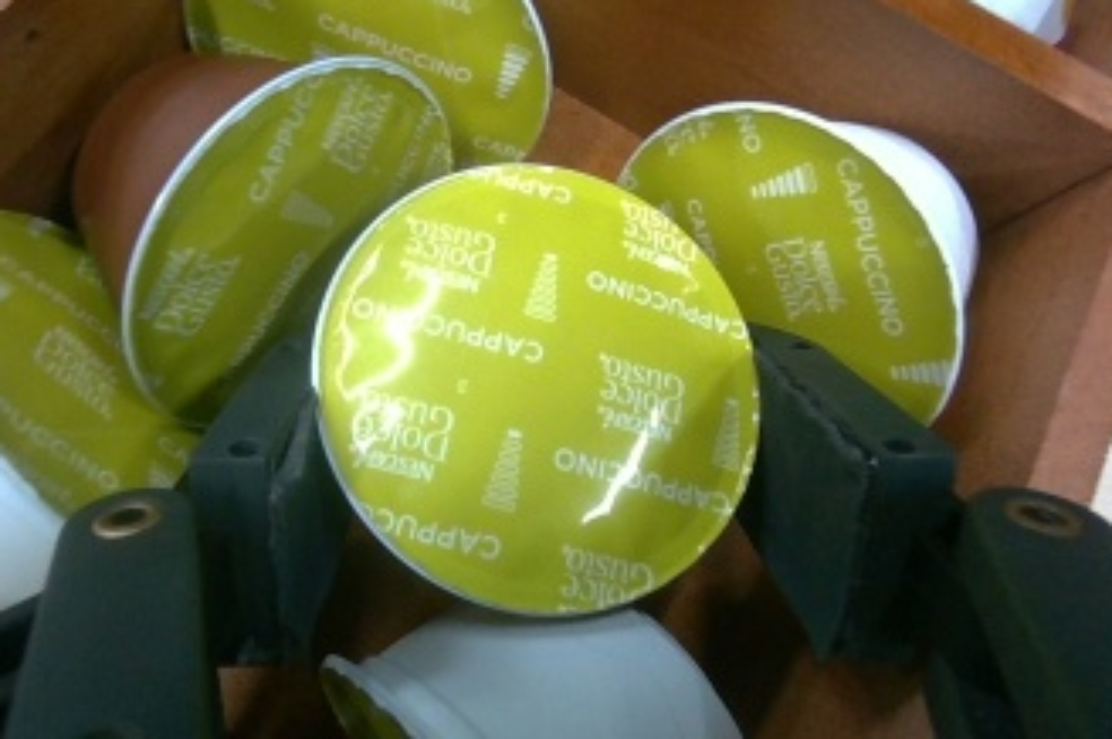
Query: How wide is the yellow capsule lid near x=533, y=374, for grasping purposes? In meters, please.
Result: about 0.045 meters
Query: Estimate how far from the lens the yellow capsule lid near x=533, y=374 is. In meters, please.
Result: about 0.073 meters
